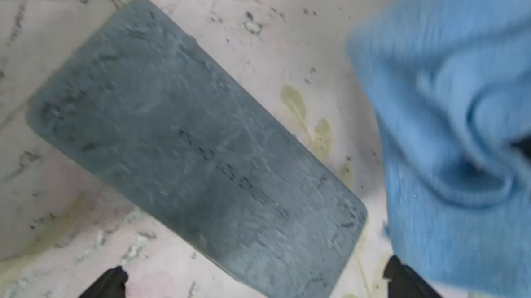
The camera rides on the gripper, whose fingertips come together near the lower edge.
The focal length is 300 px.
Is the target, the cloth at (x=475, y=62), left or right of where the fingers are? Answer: Right
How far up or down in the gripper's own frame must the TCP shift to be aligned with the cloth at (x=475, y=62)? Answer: 0.055 meters up
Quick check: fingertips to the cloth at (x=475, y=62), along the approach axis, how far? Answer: 0.042 meters
